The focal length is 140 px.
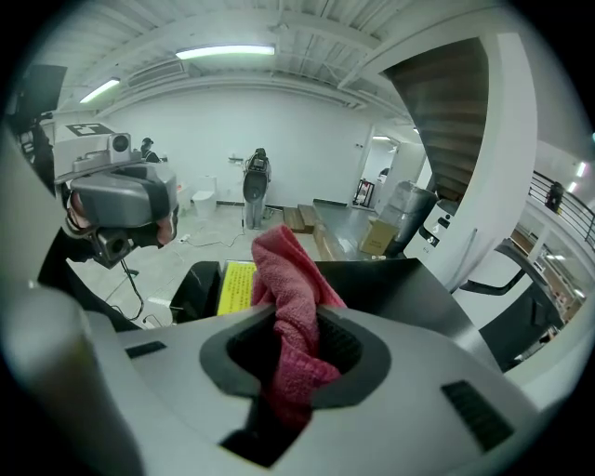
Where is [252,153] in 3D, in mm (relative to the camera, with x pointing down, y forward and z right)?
(-1693, 2593, -871)

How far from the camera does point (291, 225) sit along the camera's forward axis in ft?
8.815

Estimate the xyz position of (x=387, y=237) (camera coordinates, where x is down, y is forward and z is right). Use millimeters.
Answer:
(22, 1746, 1284)

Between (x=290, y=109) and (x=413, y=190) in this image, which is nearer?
(x=413, y=190)

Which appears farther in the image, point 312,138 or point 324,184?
point 324,184

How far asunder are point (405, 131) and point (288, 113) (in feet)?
9.370

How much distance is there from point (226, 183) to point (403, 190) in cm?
334.8

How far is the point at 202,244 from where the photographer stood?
6.479ft

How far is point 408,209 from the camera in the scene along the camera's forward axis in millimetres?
1678

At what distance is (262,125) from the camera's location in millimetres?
2315

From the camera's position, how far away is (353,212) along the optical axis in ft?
11.191

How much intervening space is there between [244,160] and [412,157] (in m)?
3.726

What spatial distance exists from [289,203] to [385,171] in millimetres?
2876

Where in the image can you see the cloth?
[290,306]

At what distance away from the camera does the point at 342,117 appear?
2.379m

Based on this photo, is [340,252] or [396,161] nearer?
[340,252]

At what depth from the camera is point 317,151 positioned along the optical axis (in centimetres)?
273.3

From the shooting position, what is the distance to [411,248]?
148.7cm
